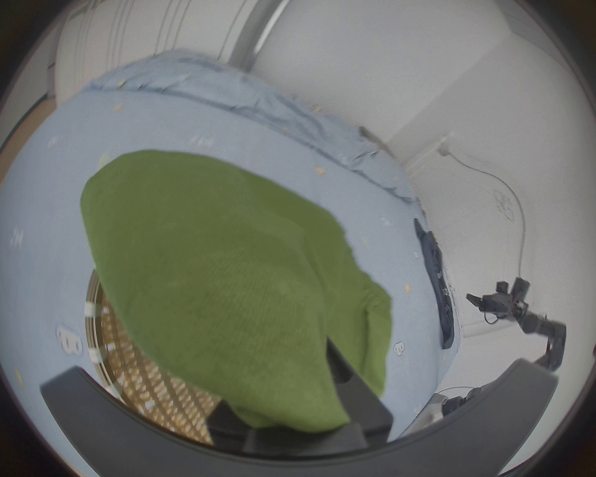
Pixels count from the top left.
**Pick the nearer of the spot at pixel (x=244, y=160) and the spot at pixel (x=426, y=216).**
the spot at pixel (x=244, y=160)

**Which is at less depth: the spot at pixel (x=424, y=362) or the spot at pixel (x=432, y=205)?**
the spot at pixel (x=424, y=362)

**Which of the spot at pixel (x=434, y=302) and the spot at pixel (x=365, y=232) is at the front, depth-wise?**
the spot at pixel (x=365, y=232)

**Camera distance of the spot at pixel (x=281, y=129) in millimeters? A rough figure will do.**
about 459 millimeters

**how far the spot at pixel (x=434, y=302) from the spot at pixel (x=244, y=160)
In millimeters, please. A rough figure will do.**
about 864 millimeters

